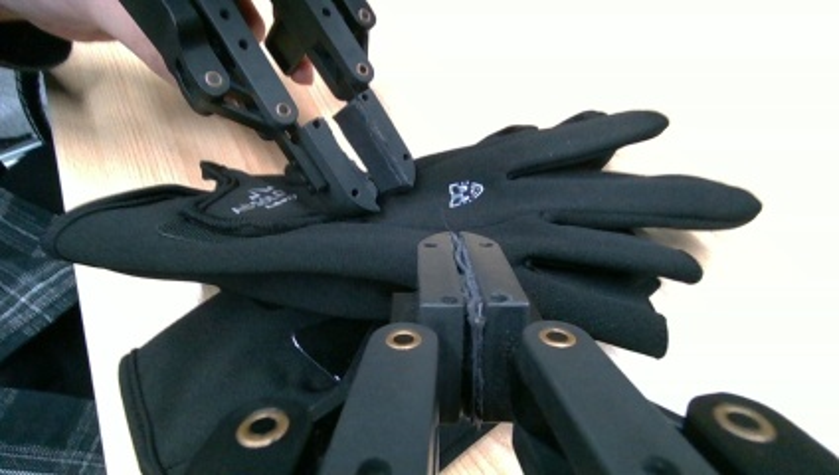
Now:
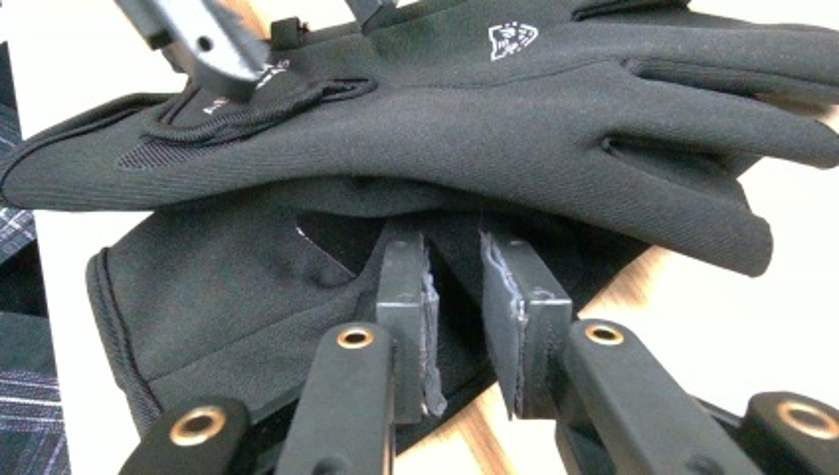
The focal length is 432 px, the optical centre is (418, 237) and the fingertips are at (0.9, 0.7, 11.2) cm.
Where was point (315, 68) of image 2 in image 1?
[314, 204]
